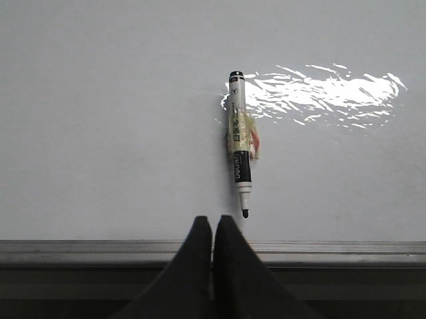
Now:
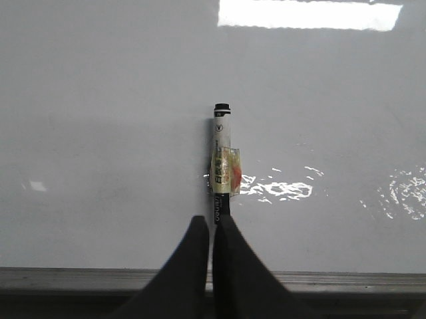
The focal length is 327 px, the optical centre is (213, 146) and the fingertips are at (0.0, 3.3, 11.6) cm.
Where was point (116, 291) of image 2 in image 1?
[132, 263]
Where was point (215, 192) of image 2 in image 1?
[235, 151]
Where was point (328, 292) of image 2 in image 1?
[366, 262]
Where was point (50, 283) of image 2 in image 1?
[63, 256]
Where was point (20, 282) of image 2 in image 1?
[31, 256]
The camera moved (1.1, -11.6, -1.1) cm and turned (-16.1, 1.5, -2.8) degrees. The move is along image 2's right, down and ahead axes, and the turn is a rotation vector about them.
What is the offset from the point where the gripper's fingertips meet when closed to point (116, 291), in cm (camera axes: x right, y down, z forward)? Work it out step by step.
Match in image 1: (132, 263)
Lens distortion: small
Corrected for the turn = (132, 263) rotated by (16.1, -1.5, 2.8) degrees = (124, 163)
Shift in y = 163 − 291 = -128 px
Pixels from centre = 163 − 146 = 17 px
Depth = (focal length × move down − pixels from centre × move ahead) ÷ shift = (327 × (-11.6) − 17 × (-1.1)) ÷ (-128) = (-3793.2 − (-18.7)) ÷ (-128) = -3774.5 ÷ (-128) = 29.5 cm
Right of the camera ≈ -8.7 cm
Down from the camera ≈ 12.9 cm
Offset = (right, down, depth) − fingertips = (-8.7, 12.9, 29.5) − (0.0, 3.3, 11.6) = (-8.7, 9.6, 17.9) cm
Between the fingers? no
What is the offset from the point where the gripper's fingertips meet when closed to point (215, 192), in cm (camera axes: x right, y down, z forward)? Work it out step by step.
Match in image 1: (235, 151)
Lens distortion: small
Corrected for the turn = (235, 151) rotated by (16.1, -1.5, 2.8) degrees = (229, 58)
Shift in y = 58 − 192 = -134 px
Pixels from centre = 58 − 146 = -88 px
Depth = (focal length × move down − pixels from centre × move ahead) ÷ shift = (327 × (-11.6) − (-88) × (-1.1)) ÷ (-134) = (-3793.2 − 96.8) ÷ (-134) = -3890 ÷ (-134) = 29.0 cm
Right of the camera = (x − centre x) × depth ÷ focal length = (215 − 213) × 29.0 ÷ 327 = 0.2 cm
Down from the camera = (y − centre y) × depth ÷ focal length = (192 − 146) × 29.0 ÷ 327 = 4.1 cm
Offset = (right, down, depth) − fingertips = (0.2, 4.1, 29.0) − (0.0, 3.3, 11.6) = (0.2, 0.8, 17.4) cm
Between the fingers? no
